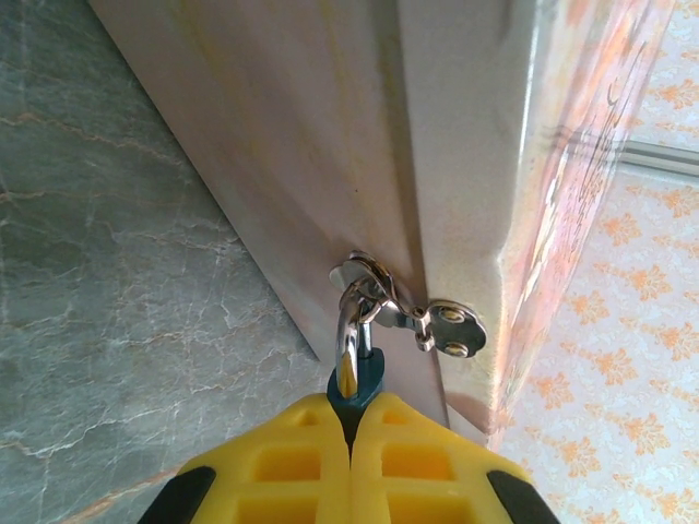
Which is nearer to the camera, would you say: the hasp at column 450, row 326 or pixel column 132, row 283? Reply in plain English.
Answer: The hasp at column 450, row 326 sits closer.
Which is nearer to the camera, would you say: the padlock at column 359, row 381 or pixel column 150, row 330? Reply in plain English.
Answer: The padlock at column 359, row 381 sits closer.
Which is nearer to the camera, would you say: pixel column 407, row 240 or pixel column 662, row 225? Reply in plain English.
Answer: Pixel column 407, row 240 sits closer.
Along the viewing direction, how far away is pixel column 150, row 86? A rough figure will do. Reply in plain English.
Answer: 9 cm.
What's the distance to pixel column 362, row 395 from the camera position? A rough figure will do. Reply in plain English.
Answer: I'd estimate 9 cm.
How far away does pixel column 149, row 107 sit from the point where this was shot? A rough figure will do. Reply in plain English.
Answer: Depth: 10 cm.
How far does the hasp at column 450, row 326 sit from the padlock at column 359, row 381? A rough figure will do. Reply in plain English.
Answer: Best guess: 2 cm.
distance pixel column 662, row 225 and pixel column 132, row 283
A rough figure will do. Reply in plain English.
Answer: Approximately 79 cm.
